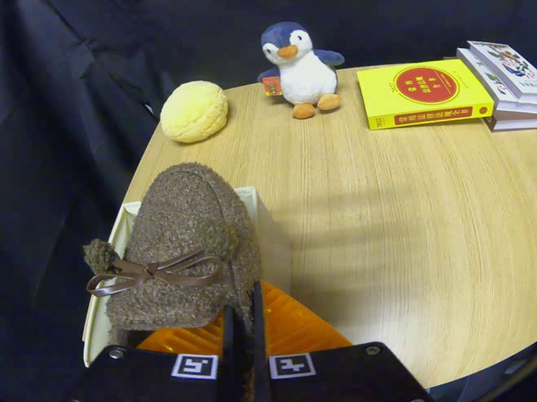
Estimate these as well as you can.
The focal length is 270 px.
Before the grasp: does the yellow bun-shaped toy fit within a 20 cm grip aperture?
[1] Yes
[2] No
1
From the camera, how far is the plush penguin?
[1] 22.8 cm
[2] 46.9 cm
2
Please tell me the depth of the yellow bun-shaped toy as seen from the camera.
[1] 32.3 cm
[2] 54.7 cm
2
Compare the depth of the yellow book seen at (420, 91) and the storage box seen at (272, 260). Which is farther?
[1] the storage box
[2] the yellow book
2
